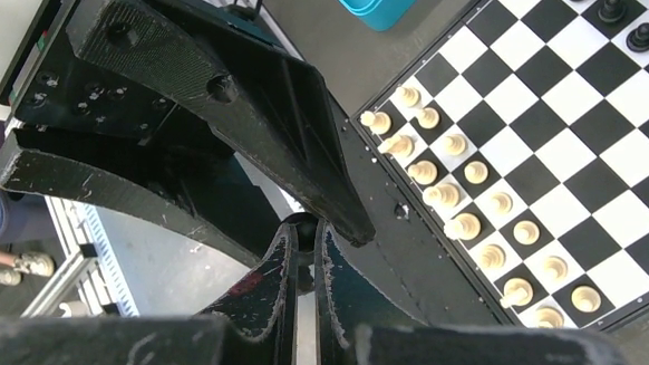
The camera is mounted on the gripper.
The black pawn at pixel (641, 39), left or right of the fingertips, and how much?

right: 264 mm

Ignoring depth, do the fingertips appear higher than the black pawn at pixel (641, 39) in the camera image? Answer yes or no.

no

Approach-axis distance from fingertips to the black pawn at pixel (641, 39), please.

225 mm

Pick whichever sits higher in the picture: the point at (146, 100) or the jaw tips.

the point at (146, 100)

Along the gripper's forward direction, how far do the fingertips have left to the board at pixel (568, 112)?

209 mm

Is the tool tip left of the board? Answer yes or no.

yes

